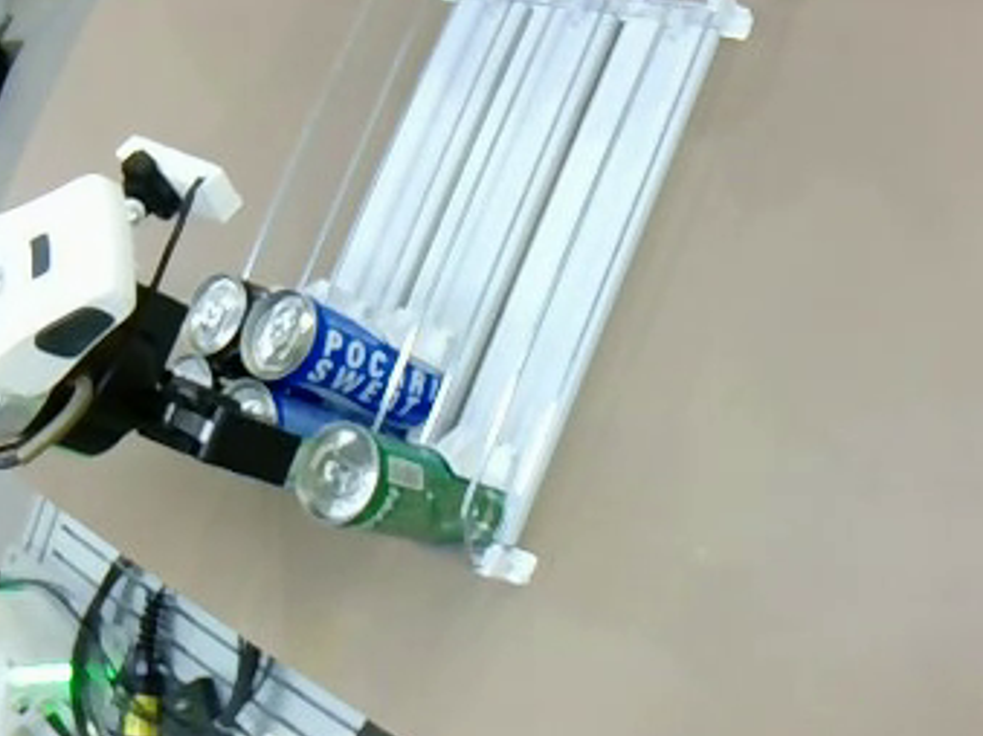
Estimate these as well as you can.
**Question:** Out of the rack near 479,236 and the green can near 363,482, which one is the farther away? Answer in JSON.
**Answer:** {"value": "rack"}

